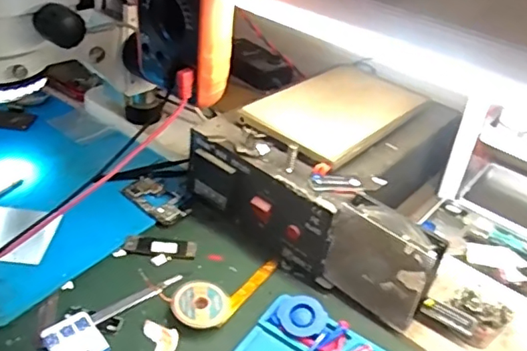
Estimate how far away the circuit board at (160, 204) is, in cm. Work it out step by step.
Endpoints: (135, 180), (181, 219)
Physical size ≈ 6.1 cm
Apparent size = √((181 − 135)² + (219 − 180)²) = 60 px
Focal length ≈ 530 px
Distance = focal length × physical size / apparent size = 530 × 6.1 / 60 = 53.9 cm
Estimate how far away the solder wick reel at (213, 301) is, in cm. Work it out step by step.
Endpoints: (170, 300), (273, 273)
Physical size ≈ 9.0 cm
Apparent size = √((273 − 170)² + (300 − 273)²) = 106 px
Distance = focal length × physical size / apparent size = 530 × 9.0 / 106 = 45.0 cm
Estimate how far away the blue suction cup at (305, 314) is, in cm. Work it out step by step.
Endpoints: (276, 317), (328, 317)
Physical size ≈ 4.1 cm
Apparent size = 328 − 276 = 52 px
Distance = focal length × physical size / apparent size = 530 × 4.1 / 52 = 41.8 cm
